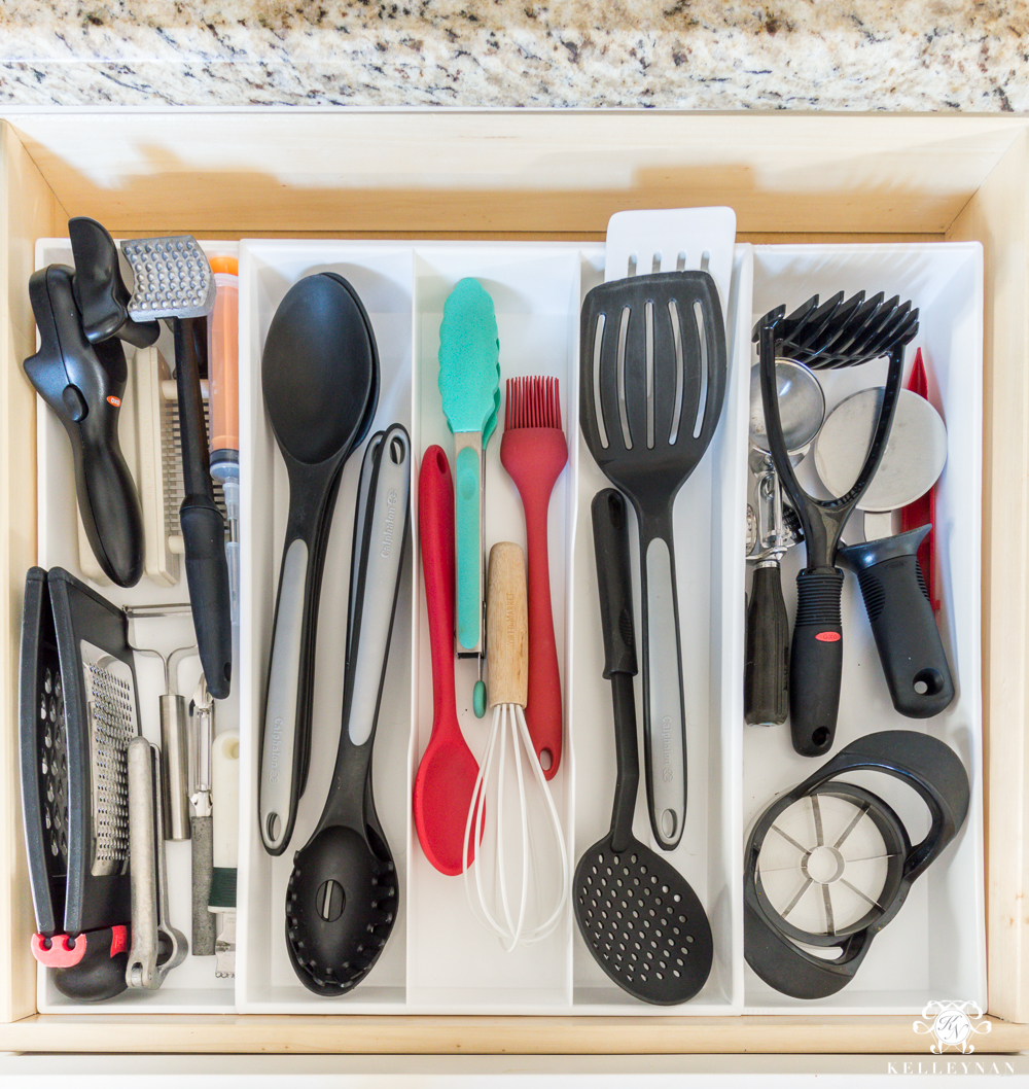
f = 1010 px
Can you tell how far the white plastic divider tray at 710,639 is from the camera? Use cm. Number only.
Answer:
60.2
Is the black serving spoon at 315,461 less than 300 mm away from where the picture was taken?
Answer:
No.
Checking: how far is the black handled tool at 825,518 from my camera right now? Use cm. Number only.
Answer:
57.8
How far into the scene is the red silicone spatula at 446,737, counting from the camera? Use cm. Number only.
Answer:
57.3
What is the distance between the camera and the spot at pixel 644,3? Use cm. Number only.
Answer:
50.5
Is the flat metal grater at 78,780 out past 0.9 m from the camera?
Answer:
No.
